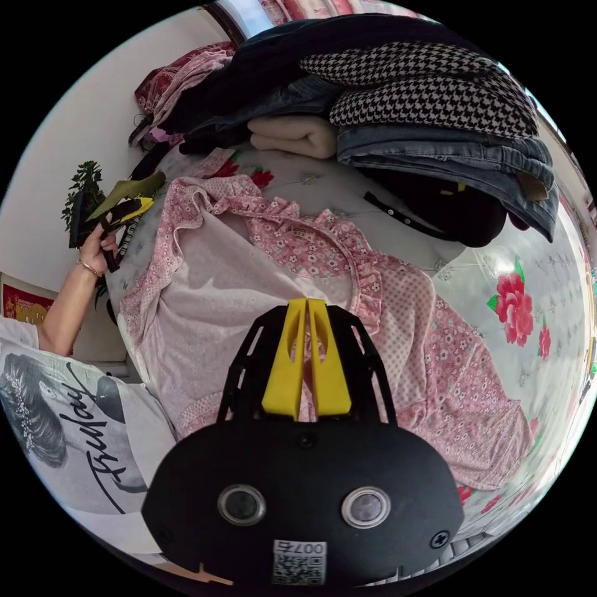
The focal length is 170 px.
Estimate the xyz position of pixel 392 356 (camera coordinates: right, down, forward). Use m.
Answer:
(0.112, 0.063, 0.190)

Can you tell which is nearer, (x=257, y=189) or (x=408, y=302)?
(x=408, y=302)

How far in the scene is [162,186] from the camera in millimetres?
455

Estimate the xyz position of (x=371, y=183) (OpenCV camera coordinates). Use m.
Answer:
(0.127, -0.214, 0.251)

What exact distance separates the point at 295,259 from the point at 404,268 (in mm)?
153

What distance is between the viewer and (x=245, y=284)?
0.863 feet

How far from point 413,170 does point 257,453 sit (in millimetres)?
283

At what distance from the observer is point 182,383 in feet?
0.866

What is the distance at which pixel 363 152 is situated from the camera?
0.527 feet

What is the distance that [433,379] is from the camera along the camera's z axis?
17.4cm

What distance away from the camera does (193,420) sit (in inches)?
9.48

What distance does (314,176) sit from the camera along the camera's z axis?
0.282m

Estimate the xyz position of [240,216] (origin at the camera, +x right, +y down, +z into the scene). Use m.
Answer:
(-0.111, -0.163, 0.291)

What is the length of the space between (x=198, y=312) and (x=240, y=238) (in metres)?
0.145

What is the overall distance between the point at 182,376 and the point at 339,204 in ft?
1.352

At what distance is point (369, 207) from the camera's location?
0.802 feet

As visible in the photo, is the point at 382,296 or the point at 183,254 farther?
the point at 183,254

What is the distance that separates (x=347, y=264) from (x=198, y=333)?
266mm

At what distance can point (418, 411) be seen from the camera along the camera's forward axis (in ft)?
0.556

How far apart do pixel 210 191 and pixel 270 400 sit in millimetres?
398

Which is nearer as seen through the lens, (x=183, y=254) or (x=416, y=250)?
(x=416, y=250)
